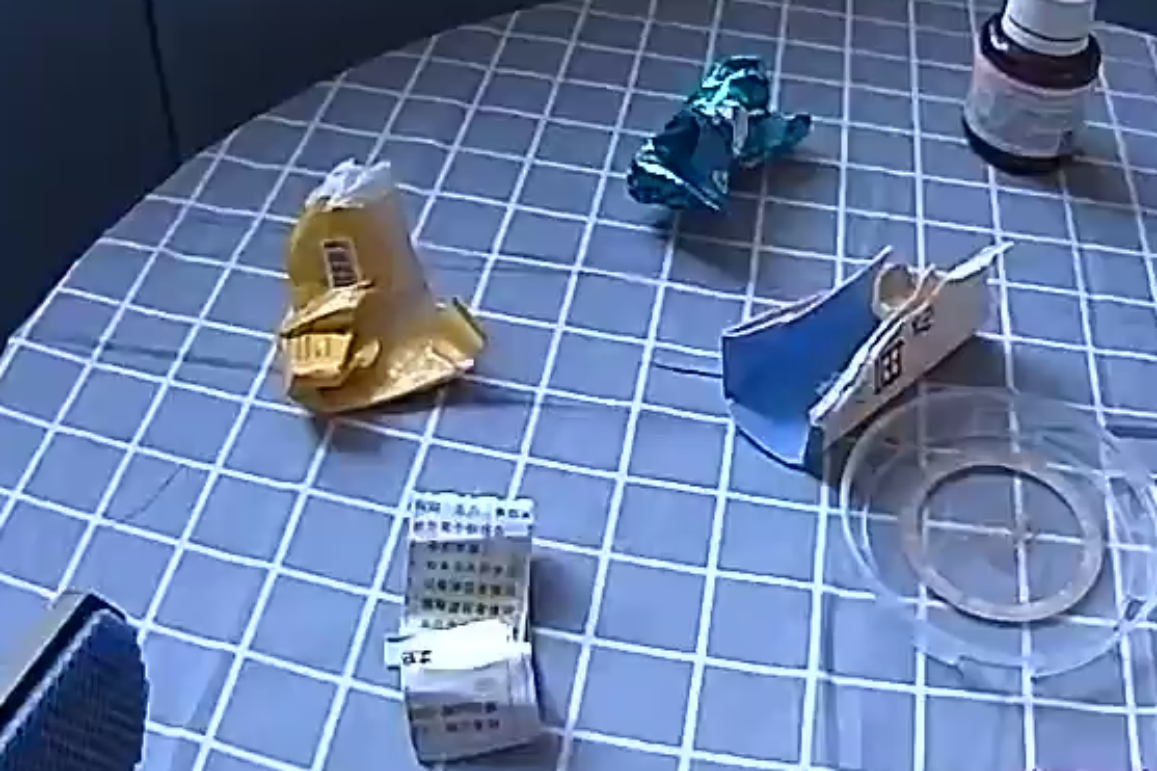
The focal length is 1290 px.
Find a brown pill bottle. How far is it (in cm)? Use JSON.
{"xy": [1031, 67], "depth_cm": 42.9}
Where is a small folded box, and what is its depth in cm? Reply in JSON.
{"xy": [466, 628], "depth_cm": 28.5}
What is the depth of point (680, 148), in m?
0.41
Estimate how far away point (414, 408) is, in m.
0.35
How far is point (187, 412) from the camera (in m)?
0.34
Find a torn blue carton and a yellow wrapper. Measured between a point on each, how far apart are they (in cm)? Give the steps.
Torn blue carton: pixel (860, 348), depth ≈ 35.6 cm
Yellow wrapper: pixel (362, 296), depth ≈ 36.0 cm
Gap in the image plane ≈ 14.2 cm
Depth gap = 36.0 − 35.6 = 0.4 cm
Distance = √(gap in the image plane² + depth gap²) = √(14.2² + 0.4²) = 14.2 cm
